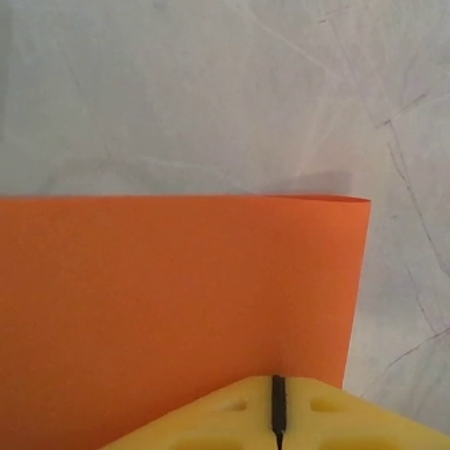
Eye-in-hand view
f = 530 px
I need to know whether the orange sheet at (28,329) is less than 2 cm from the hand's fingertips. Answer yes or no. no
